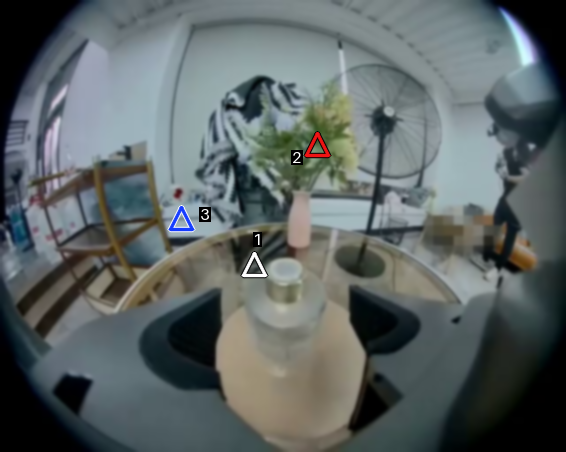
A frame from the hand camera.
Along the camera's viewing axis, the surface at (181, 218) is 100.0 cm out.
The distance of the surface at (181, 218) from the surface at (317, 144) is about 126.6 cm.
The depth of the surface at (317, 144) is 17.3 cm.
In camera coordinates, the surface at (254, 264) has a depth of 25.8 cm.
